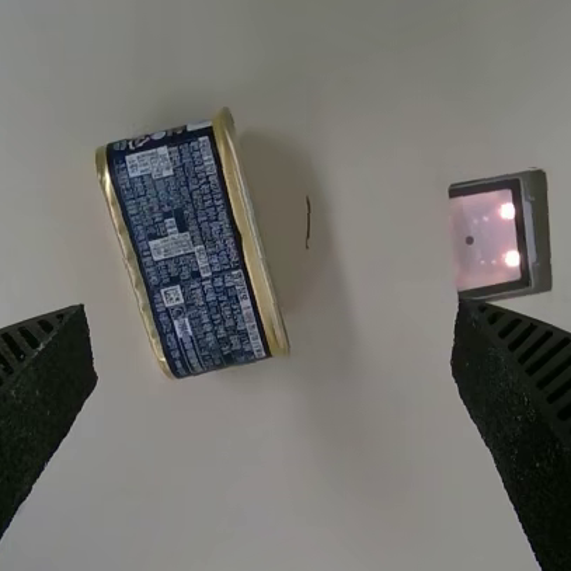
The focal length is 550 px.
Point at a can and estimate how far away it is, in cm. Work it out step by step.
Location: (180, 205)
Edge pixels: (161, 131), (221, 368)
Span in pixels = sqrt((221 - 161)**2 + (368 - 131)**2) = 244 px
Actual span ~ 9.0 cm
Distance from the camera = focal length * actual span / span in pixels = 550 * 9.0 / 244 = 20.3 cm
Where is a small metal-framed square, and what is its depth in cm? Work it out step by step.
Location: (500, 213)
Edge pixels: (497, 177), (506, 296)
Span in pixels = sqrt((506 - 497)**2 + (296 - 177)**2) = 119 px
Actual span ~ 5.9 cm
Distance from the camera = focal length * actual span / span in pixels = 550 * 5.9 / 119 = 27.3 cm
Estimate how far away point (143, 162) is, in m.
0.193
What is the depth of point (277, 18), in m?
0.236
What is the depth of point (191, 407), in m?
0.266
